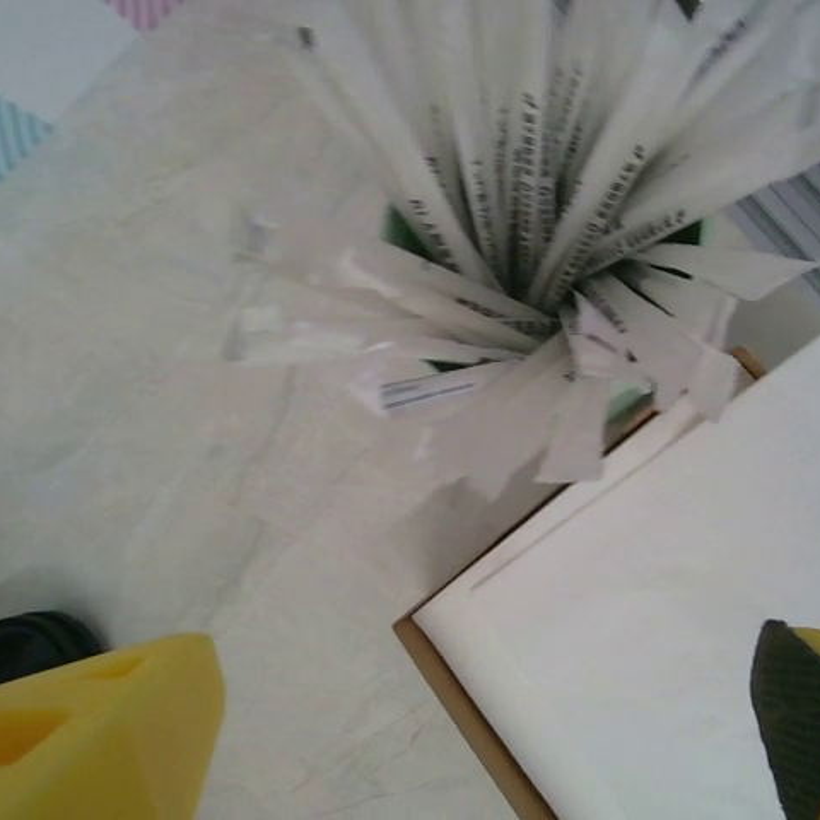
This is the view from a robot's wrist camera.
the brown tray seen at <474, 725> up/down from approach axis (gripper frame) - 19.6 centimetres down
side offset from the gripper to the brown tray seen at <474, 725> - 0.4 centimetres left
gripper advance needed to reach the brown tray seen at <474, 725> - 14.8 centimetres
